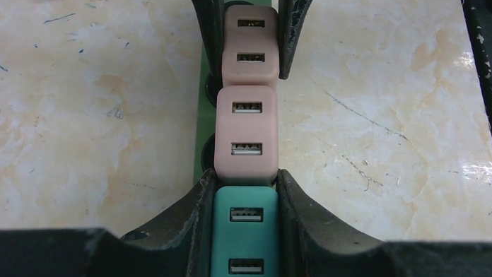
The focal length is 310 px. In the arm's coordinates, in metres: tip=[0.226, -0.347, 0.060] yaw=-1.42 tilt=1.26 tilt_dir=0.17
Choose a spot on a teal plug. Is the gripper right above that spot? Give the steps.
Teal plug: at (245, 239)
Going straight down, the gripper lands at: (247, 178)
Offset right in the image ≈ 0.001 m
Offset up in the image ≈ -0.031 m
Image right, in the arm's axes = (cos(yaw), sin(yaw)) = (cos(-1.42), sin(-1.42)) = (0.150, -0.989)
Image up, in the arm's axes = (-sin(yaw), cos(yaw)) = (0.989, 0.150)
Move = offset right * image right + offset up * image up = 0.001 * (0.150, -0.989) + (-0.031) * (0.989, 0.150) = (-0.031, -0.006) m
New position = tip + move = (0.226, -0.347) + (-0.031, -0.006) = (0.195, -0.353) m
Length of the move = sqrt((-0.031)^2 + (-0.006)^2) = 0.032 m
Lined up (within 0.02 m)? 0.032 >= 0.02, so no
